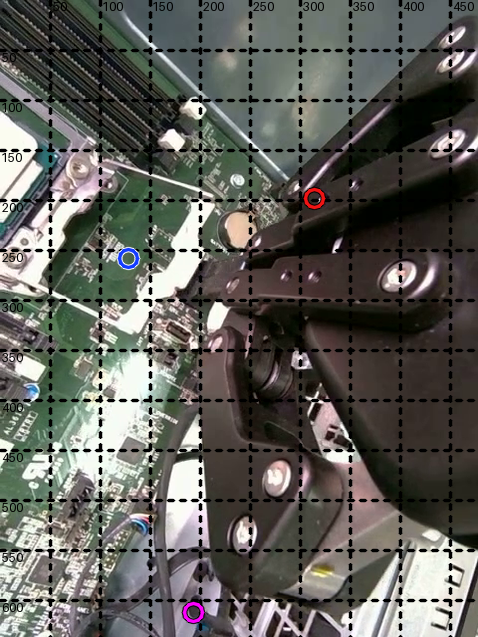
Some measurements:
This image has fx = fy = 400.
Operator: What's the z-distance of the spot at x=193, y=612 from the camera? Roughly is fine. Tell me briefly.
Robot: Approximately 22 cm.
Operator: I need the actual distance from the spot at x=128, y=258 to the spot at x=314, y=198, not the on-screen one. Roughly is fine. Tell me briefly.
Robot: approx 11 cm
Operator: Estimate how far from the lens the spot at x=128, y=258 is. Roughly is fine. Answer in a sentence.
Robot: It's 18 cm away.
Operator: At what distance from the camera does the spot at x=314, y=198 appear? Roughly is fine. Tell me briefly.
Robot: 10 cm from the camera.
